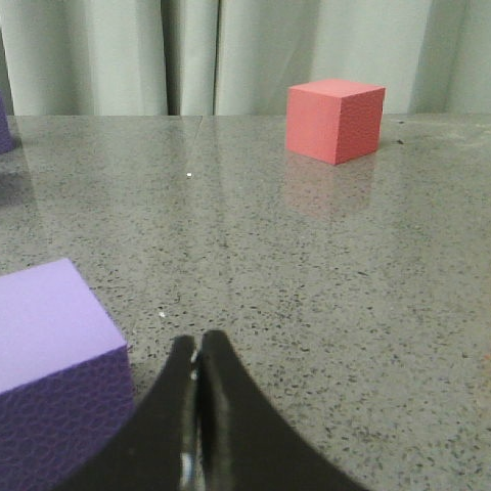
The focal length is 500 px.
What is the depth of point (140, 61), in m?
0.593
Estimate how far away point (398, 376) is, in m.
0.217
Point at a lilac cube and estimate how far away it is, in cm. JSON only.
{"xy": [12, 378], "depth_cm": 13.7}
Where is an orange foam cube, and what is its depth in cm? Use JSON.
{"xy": [332, 113], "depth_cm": 43.2}
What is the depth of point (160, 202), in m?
0.388
